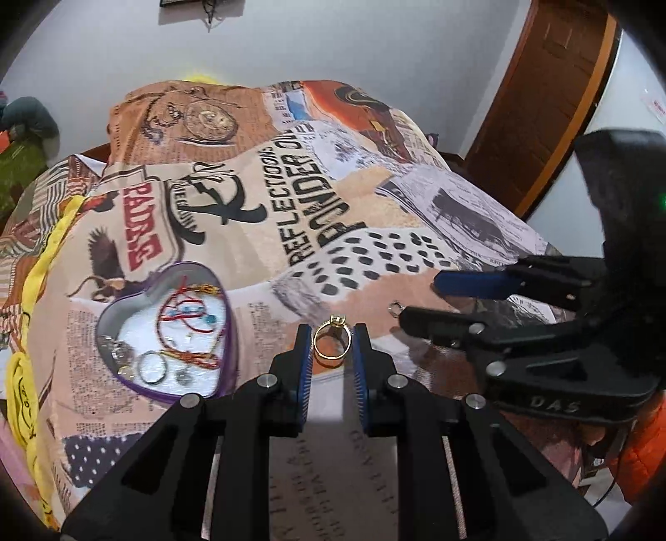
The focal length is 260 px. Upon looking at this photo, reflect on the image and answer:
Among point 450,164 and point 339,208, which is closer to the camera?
point 339,208

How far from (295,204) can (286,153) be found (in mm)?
109

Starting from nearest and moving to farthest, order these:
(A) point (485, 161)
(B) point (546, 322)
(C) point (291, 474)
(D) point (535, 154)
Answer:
(C) point (291, 474), (B) point (546, 322), (D) point (535, 154), (A) point (485, 161)

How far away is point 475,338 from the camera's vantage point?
3.72 inches

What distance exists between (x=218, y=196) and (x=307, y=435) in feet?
0.73

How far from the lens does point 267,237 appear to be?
22.6 centimetres

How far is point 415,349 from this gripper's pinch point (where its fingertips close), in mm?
54

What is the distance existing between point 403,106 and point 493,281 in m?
1.76

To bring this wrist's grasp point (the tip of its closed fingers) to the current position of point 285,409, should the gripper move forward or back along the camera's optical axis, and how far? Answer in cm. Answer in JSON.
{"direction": "back", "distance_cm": 6.0}

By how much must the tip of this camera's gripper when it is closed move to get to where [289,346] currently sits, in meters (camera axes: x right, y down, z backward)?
(-0.025, 0.009, -0.008)

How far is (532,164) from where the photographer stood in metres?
1.30

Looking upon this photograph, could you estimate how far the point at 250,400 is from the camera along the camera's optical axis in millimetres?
68

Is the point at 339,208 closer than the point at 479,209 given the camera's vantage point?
Yes

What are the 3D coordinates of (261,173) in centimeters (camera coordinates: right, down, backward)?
(-8.2, -10.8, -26.9)

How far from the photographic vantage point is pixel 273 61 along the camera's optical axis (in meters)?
0.97

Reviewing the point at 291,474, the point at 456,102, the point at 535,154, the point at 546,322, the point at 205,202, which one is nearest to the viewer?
the point at 291,474

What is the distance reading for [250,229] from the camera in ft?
0.74

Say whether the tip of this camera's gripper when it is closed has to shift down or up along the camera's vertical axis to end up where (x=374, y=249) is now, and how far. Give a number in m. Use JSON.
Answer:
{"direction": "up", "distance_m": 0.049}

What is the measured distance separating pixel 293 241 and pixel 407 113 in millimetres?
1755

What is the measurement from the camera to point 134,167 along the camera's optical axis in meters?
0.32

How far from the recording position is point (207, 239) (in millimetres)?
208

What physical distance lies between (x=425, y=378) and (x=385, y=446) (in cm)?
4.8

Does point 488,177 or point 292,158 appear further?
point 488,177

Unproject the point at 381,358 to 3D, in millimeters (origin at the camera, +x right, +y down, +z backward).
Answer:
(18, 35, -93)

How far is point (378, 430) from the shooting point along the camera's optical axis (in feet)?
0.22

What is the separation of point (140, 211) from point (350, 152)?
0.27 metres

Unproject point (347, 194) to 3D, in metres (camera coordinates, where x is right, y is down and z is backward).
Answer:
(0.014, -0.075, -0.252)
